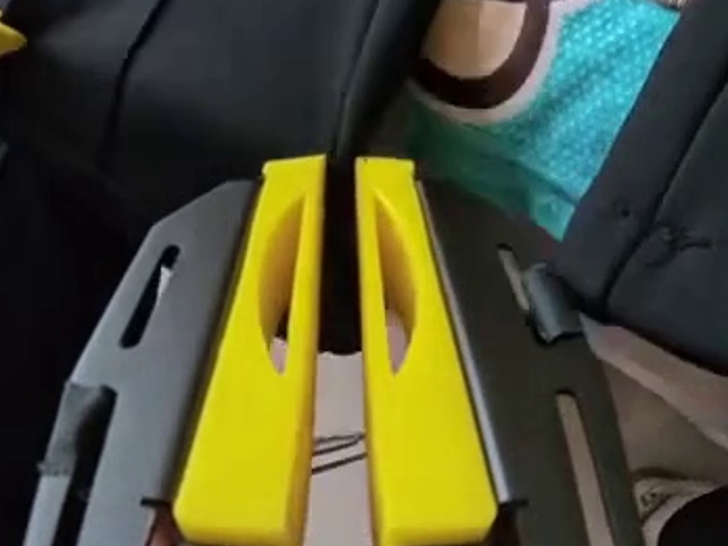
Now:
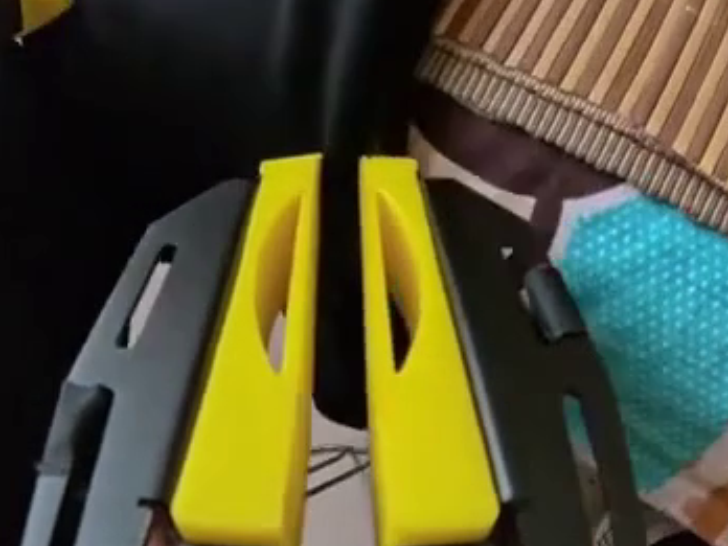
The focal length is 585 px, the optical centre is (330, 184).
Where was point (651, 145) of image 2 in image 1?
out of view
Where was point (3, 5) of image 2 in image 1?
moved
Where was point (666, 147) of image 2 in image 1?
out of view
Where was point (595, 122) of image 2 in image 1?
out of view
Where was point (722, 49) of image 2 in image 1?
out of view
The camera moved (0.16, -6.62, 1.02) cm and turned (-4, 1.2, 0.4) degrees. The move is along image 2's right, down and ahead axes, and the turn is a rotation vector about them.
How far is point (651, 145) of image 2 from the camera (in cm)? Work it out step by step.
Same point in image 1: out of view, so can't triangulate
Depth ~ 12.9 cm
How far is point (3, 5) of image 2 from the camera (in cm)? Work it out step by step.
Same point in image 1: it moved, so can't triangulate
Depth ~ 23.1 cm
